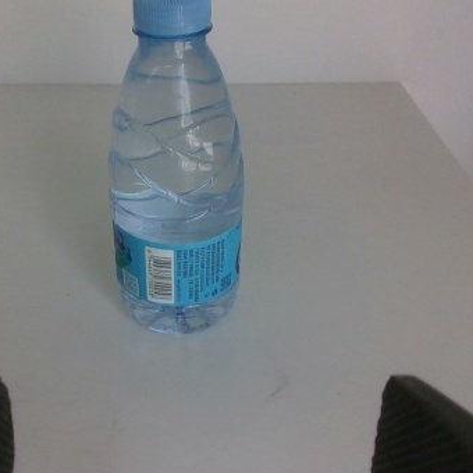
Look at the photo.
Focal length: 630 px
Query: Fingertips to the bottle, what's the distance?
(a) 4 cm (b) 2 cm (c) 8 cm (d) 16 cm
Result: (d)
